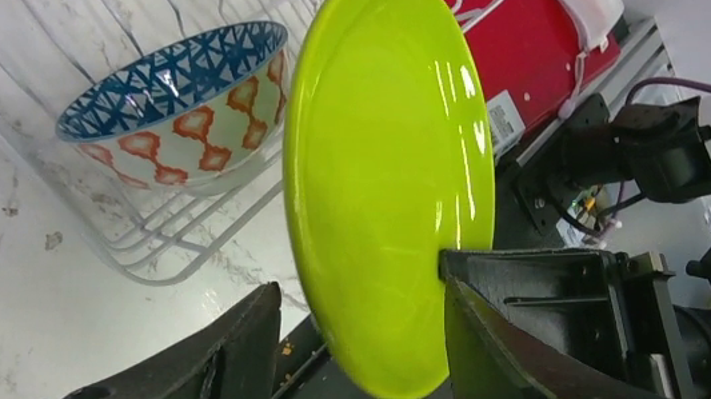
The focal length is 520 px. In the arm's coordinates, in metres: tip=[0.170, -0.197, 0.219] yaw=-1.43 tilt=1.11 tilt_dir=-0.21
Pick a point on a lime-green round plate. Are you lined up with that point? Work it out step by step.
Lime-green round plate: pixel (390, 182)
Going straight down, the gripper lands at: (335, 290)
Gap right in the image ≈ 0.039 m
Gap up in the image ≈ 0.042 m
Image right, in the arm's axes = (cos(yaw), sin(yaw)) = (cos(-1.43), sin(-1.43)) = (0.140, -0.990)
Image up, in the arm's axes = (-sin(yaw), cos(yaw)) = (0.990, 0.140)
Move = gap right × image right + gap up × image up = 0.039 × (0.140, -0.990) + 0.042 × (0.990, 0.140) = (0.047, -0.033) m
Target = tip + move = (0.170, -0.197) + (0.047, -0.033) = (0.217, -0.230) m
Distance to move = √(0.047² + (-0.033)²) = 0.057 m
Lined up (within 0.02 m)? 0.057 ≥ 0.02, so no
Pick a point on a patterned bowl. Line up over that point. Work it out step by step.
Patterned bowl: pixel (188, 112)
Going straight down, the gripper lands at: (335, 290)
Gap right in the image ≈ -0.029 m
Gap up in the image ≈ 0.069 m
Image right, in the arm's axes = (cos(yaw), sin(yaw)) = (cos(-1.43), sin(-1.43)) = (0.140, -0.990)
Image up, in the arm's axes = (-sin(yaw), cos(yaw)) = (0.990, 0.140)
Move = gap right × image right + gap up × image up = -0.029 × (0.140, -0.990) + 0.069 × (0.990, 0.140) = (0.064, 0.038) m
Target = tip + move = (0.170, -0.197) + (0.064, 0.038) = (0.234, -0.159) m
Distance to move = √(0.064² + 0.038²) = 0.074 m
Lined up before moving (within 0.02 m)? 0.074 ≥ 0.02, so no
